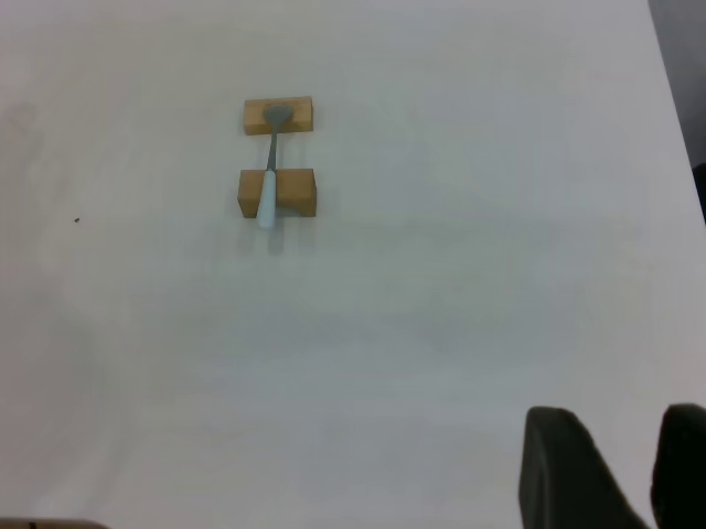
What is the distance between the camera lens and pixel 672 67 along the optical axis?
0.861m

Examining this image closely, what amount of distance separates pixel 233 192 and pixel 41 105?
0.721ft

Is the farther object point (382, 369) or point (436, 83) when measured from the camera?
point (436, 83)

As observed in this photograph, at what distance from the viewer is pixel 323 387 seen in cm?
48.9

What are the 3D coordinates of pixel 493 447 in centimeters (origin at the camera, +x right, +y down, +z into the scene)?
(10.0, 12.2, 46.2)

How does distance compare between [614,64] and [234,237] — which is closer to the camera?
[234,237]

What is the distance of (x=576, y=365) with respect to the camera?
1.606 feet

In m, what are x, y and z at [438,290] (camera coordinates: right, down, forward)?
(0.072, 0.016, 0.525)

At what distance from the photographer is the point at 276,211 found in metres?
0.568

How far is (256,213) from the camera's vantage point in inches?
22.05

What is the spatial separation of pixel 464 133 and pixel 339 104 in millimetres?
120

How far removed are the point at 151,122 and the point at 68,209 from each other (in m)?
0.113

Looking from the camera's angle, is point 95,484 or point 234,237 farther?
point 234,237

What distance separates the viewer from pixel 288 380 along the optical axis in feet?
1.618

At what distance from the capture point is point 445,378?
0.489 meters

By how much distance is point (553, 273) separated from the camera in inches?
20.79

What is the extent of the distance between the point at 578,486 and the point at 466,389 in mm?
397

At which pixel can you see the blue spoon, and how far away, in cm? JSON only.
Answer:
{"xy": [268, 175], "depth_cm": 54.1}
